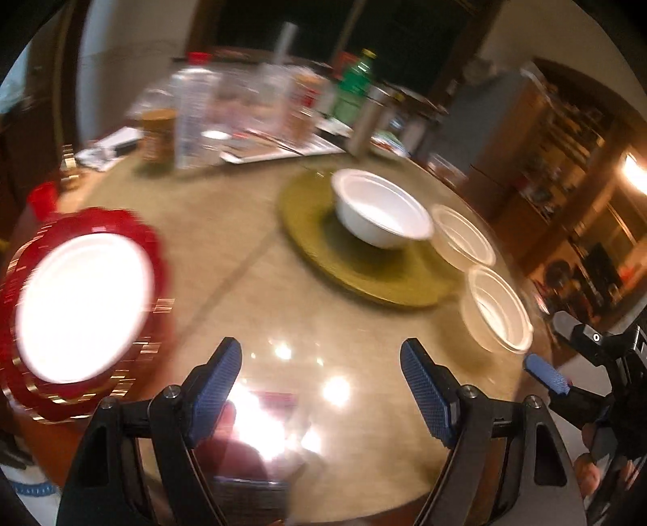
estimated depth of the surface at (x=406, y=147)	134.6 cm
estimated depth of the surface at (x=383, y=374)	24.9 cm
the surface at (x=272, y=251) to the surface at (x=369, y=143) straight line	41.8 cm
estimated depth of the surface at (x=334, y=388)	22.4 cm
